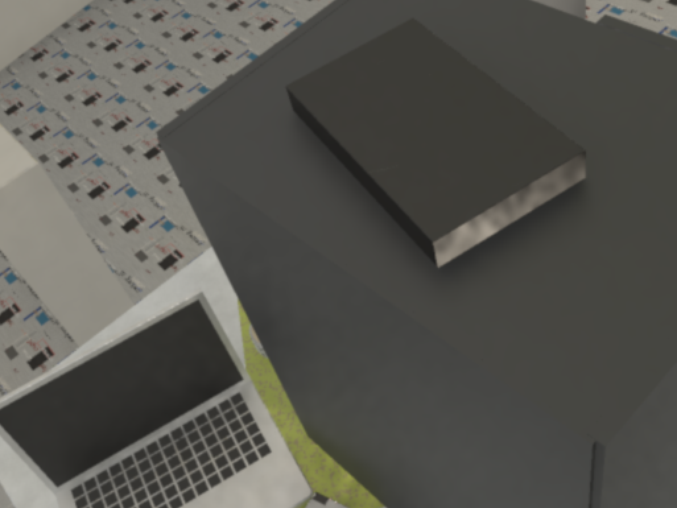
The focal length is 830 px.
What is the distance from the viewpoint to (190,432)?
1.164 m

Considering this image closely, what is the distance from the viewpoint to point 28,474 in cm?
119.1

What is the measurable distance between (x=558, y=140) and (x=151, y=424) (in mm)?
783

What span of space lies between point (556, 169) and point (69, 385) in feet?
2.429

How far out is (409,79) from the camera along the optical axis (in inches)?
25.37

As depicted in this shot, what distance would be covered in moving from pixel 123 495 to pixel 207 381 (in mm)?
185

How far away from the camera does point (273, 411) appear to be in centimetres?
117.2

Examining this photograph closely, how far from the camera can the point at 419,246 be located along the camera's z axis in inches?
22.53

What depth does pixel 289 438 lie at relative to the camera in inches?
44.88

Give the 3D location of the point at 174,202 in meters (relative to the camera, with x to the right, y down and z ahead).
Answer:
(-0.544, -0.171, 2.741)

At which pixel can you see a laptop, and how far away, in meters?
(155,444), 1.163 meters

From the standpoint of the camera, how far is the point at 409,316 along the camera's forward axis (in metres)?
0.540

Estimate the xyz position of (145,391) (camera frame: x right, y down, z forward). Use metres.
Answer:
(-0.260, 0.185, 1.122)

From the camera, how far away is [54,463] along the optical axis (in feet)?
3.670
